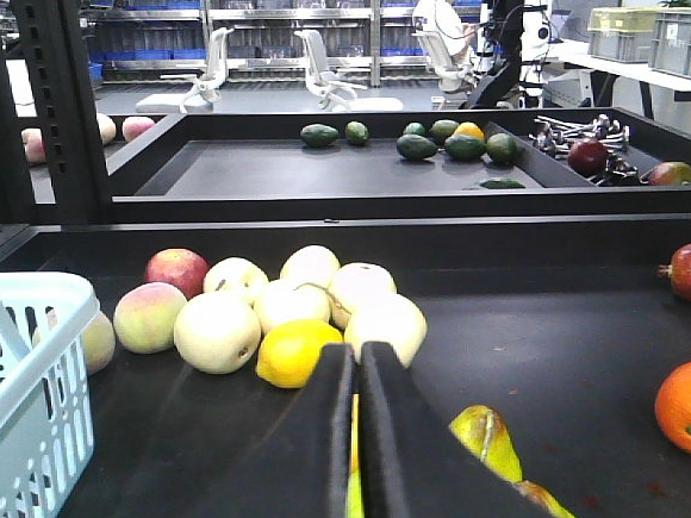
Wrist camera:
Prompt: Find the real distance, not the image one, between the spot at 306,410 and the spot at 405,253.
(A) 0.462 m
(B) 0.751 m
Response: B

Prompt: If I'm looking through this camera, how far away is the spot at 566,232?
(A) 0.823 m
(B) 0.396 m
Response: A

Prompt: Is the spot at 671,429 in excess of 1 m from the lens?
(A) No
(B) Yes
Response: A

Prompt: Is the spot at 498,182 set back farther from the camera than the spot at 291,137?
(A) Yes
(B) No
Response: B

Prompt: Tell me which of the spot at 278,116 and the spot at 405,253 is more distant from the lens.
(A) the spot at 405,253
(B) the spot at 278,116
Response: B

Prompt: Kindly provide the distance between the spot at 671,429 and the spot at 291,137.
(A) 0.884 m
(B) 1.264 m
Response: B

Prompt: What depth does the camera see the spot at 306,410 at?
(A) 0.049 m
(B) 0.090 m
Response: B

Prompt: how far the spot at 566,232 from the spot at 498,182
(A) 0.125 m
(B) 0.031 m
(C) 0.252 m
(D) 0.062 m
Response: C

